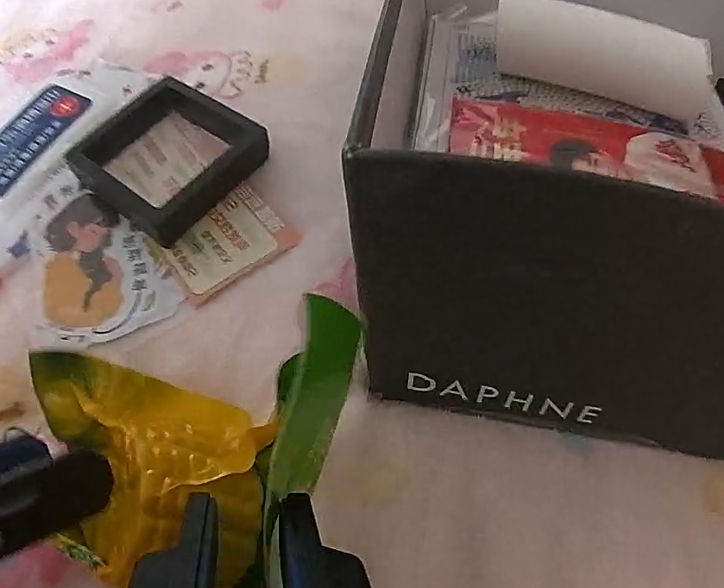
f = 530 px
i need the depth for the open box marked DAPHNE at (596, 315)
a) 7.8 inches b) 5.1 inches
b
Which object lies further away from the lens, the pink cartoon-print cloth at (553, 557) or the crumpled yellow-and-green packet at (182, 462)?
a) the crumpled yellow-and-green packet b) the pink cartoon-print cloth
b
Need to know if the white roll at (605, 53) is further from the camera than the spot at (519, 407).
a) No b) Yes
b
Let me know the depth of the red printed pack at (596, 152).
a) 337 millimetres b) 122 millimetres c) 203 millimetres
c
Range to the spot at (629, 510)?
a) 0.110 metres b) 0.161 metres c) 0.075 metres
b
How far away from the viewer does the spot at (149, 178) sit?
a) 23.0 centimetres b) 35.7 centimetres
a
